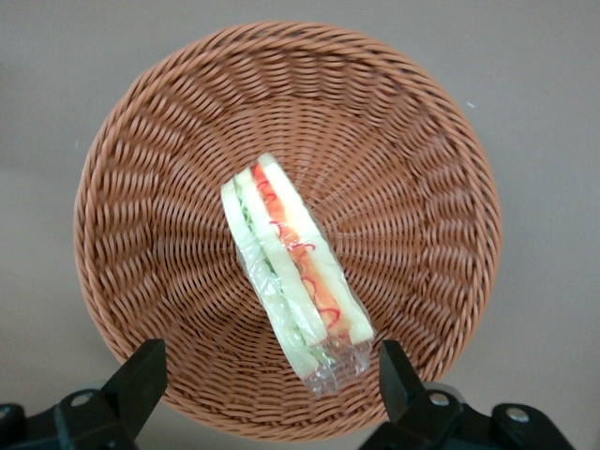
Q: Determine the additional camera distance of the basket @ (x=177, y=140) over the sandwich @ (x=292, y=272). Use millimetres. Number only.
A: 69
Q: Determine the additional camera distance of pixel (x=127, y=275) over pixel (x=247, y=265). Use millimetres. Number only.
A: 53
Q: What distance is pixel (x=508, y=136) from the camera at? Use millimetres. Number only.
A: 294
Q: Say the depth of pixel (x=555, y=33). Use millimetres. Number only.
A: 284
Q: Please compute the straight-line distance between pixel (x=127, y=275) and the basket @ (x=177, y=140). Use millimetres. Number only.
A: 108
Q: Is pixel (x=37, y=86) more distant from the camera than 490mm? (Y/N)
A: N.
Q: Could you estimate how far pixel (x=440, y=187) is from the camera? Use millimetres. Number only.
A: 268
